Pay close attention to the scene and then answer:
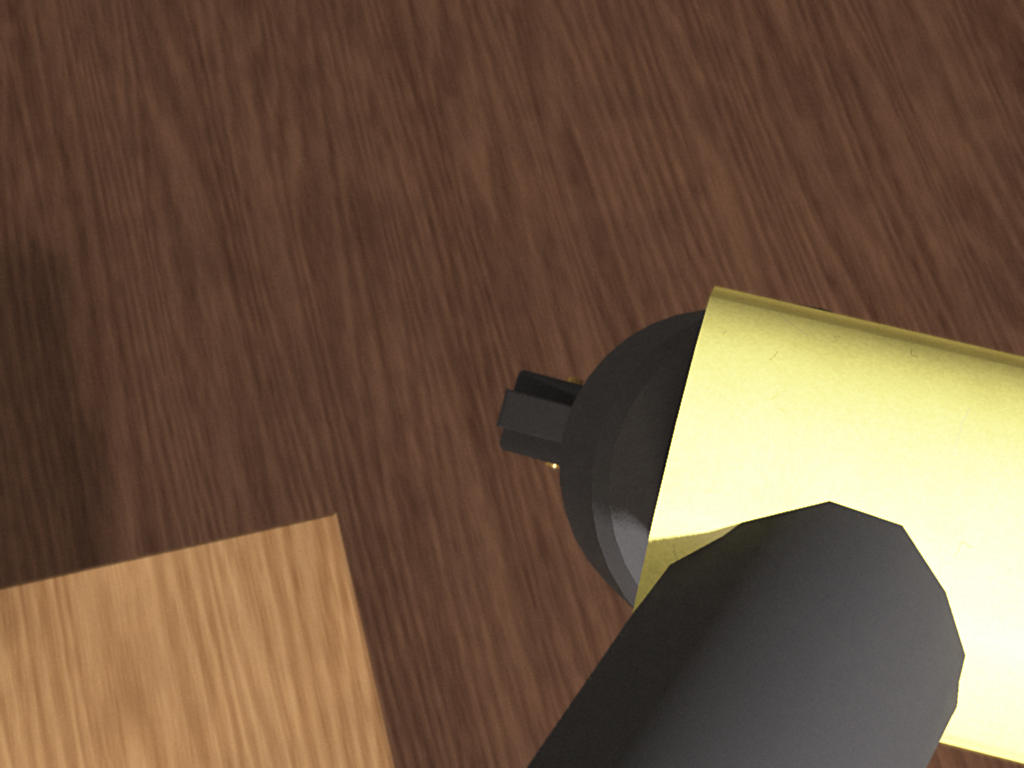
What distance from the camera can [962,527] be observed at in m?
0.267

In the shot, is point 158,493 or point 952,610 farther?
point 158,493

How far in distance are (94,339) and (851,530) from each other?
69.03 inches

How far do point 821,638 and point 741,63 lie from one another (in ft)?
6.309

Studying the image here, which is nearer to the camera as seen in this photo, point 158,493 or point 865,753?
point 865,753

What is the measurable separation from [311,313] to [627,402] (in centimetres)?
162.4

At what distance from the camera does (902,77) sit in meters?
2.119

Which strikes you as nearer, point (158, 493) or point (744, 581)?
point (744, 581)

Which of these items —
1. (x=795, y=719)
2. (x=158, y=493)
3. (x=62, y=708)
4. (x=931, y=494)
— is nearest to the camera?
(x=795, y=719)

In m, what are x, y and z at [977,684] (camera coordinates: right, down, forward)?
(0.065, 0.042, 0.272)

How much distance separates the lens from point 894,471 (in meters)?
0.269

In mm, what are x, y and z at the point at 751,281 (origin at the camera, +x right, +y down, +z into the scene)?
(245, -105, 1994)

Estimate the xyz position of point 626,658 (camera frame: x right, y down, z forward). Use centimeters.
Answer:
(1.5, 3.6, 25.8)

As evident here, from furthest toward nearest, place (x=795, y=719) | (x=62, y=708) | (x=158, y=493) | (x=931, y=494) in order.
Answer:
(x=158, y=493) → (x=62, y=708) → (x=931, y=494) → (x=795, y=719)

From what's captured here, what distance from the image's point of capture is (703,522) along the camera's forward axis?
27.1 centimetres

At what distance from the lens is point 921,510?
0.879 ft

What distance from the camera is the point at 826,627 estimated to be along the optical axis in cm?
25.5

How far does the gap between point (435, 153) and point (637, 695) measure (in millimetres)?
1843

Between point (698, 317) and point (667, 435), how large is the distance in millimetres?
27

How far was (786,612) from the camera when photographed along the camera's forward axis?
10.06 inches

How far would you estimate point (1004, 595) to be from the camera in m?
0.266

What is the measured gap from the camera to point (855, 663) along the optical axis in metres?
0.254

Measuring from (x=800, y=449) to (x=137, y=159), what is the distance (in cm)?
185.8
